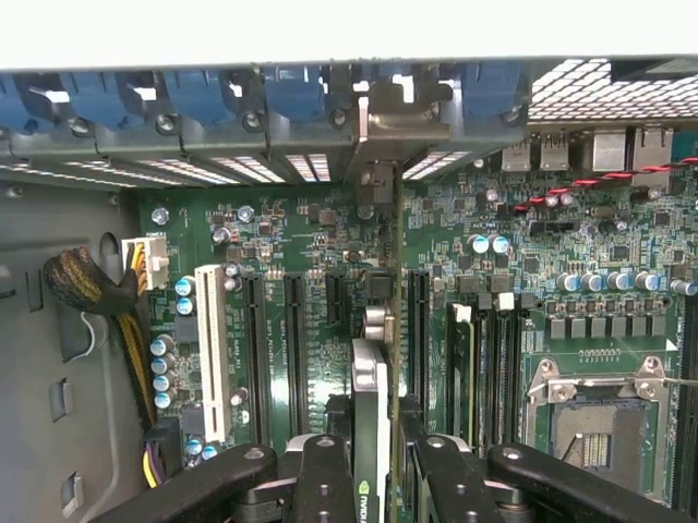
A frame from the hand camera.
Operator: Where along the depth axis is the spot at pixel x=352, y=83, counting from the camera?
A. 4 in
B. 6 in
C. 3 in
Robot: A
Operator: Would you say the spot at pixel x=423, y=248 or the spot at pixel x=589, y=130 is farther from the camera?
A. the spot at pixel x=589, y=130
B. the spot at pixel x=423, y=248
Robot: B
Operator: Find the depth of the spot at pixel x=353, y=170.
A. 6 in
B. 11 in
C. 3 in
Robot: A
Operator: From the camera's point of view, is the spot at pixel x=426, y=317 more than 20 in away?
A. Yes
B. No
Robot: B
